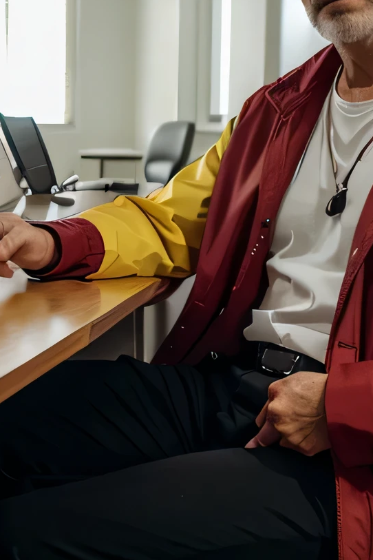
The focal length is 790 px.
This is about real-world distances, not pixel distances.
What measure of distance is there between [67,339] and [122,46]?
647cm

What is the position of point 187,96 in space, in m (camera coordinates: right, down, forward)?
(0.01, -1.39, 5.85)

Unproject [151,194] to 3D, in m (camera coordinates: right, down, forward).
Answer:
(-0.07, -0.17, 1.59)

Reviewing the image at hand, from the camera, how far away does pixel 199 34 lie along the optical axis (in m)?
5.81

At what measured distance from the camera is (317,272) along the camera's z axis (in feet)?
3.99

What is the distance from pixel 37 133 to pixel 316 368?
8.64 feet

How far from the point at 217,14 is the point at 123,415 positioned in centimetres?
489

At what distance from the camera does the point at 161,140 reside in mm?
4820

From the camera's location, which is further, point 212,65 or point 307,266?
point 212,65

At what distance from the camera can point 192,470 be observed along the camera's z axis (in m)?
0.99

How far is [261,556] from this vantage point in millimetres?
929

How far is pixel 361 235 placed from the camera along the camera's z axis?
3.46 feet

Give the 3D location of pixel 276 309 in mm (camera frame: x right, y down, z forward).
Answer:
(143, 46, 1260)

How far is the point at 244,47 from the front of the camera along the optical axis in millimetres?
4658

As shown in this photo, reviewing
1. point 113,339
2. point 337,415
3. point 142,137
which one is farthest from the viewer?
point 142,137

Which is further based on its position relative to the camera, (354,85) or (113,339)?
(113,339)

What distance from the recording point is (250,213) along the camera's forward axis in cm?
137

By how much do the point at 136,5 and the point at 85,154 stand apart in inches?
74.5

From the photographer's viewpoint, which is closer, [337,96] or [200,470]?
[200,470]

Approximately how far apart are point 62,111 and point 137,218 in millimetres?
5942

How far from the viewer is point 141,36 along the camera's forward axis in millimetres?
6855

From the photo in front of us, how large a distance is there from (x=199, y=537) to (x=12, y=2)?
21.9 feet

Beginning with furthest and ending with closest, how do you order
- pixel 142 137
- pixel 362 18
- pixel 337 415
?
pixel 142 137 → pixel 362 18 → pixel 337 415
